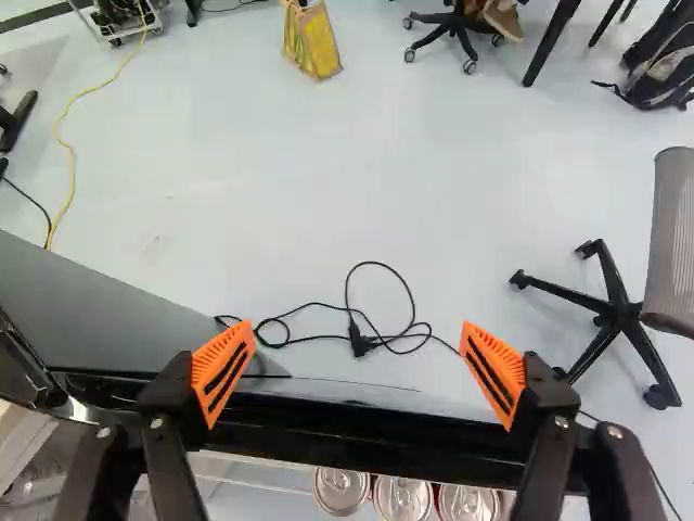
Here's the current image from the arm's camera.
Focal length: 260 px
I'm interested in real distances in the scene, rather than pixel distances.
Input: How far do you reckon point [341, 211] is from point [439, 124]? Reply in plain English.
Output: About 0.78m apart.
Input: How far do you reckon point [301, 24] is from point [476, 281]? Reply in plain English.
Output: About 1.65m apart.
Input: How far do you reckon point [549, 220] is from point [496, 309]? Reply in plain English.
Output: About 0.52m apart.
